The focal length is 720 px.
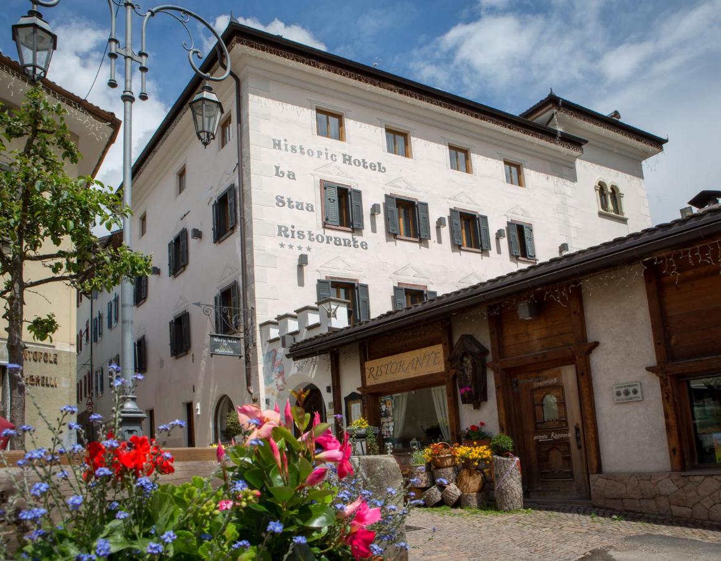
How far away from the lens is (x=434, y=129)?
74.3 feet

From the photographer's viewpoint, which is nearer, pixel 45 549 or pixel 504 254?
pixel 45 549

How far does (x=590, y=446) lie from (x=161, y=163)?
18.9 meters

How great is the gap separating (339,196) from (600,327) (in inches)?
422

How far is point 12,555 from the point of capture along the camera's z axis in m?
2.20

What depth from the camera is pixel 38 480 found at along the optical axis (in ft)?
8.22

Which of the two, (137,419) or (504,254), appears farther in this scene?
(504,254)

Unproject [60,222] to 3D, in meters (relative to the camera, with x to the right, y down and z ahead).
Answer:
(-3.23, -0.63, 7.74)

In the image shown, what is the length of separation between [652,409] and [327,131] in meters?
12.9

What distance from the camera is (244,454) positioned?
2.49 metres

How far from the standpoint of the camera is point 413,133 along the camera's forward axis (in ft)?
72.4

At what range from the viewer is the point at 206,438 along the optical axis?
20.4 meters

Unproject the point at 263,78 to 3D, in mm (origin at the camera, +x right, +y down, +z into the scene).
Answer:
(-2608, -5426, 19344)

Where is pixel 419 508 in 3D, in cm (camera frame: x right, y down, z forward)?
(94, 363, 1147)

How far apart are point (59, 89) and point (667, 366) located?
10.9 metres

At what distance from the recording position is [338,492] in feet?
9.43

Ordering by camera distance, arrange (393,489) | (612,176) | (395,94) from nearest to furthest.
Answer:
1. (393,489)
2. (395,94)
3. (612,176)

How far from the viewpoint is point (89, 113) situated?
1377 centimetres

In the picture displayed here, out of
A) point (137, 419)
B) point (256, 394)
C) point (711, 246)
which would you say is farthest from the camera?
point (256, 394)

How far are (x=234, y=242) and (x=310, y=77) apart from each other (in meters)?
5.18

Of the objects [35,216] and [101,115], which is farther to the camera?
[101,115]

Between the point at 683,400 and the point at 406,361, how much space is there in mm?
5552

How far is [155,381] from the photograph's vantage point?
79.7 ft
